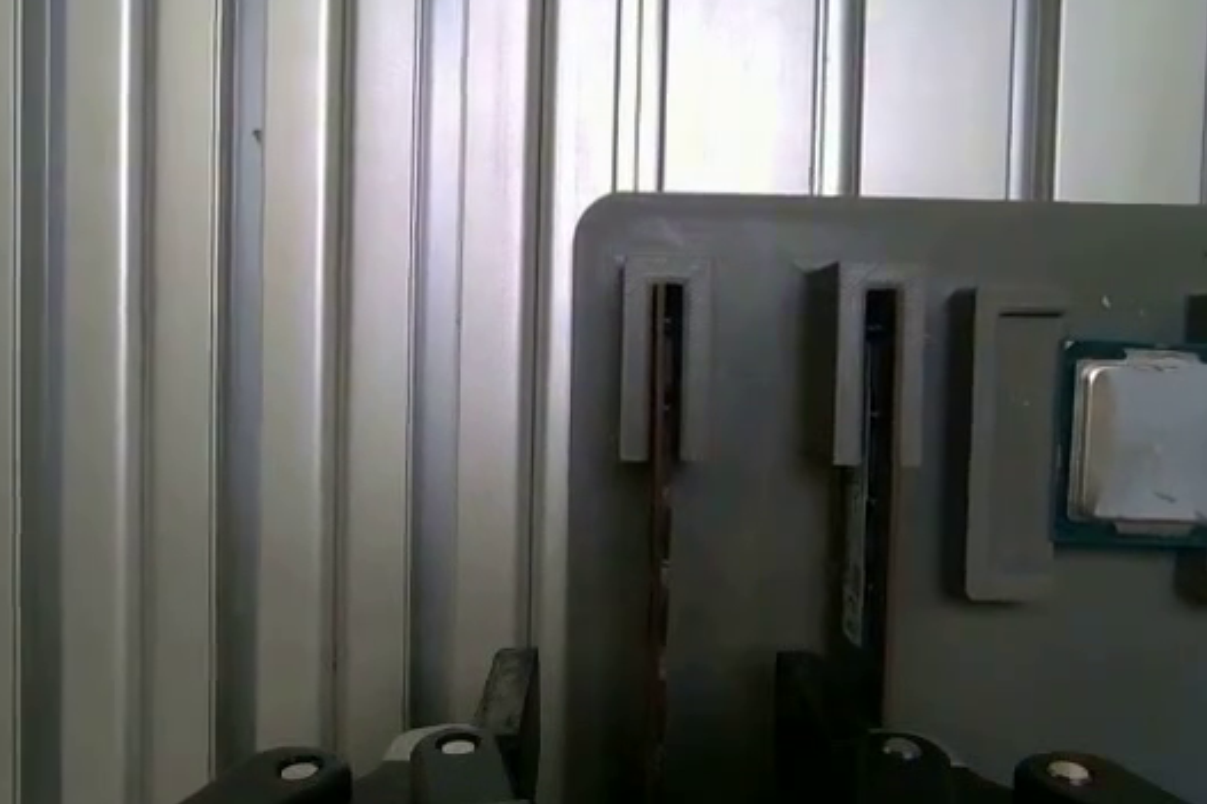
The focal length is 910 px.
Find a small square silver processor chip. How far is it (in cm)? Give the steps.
Pixel: (1160, 420)
Edge pixels: (1153, 535), (1165, 352)
Span in the image = √((1165 - 1153)² + (535 - 352)²) = 183 px
Physical span ≈ 3.3 cm
Depth = focal length · physical span / span in the image = 910 · 3.3 / 183 = 16.4 cm
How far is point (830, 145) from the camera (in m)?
0.18
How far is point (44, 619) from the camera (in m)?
0.18
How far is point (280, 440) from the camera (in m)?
0.18
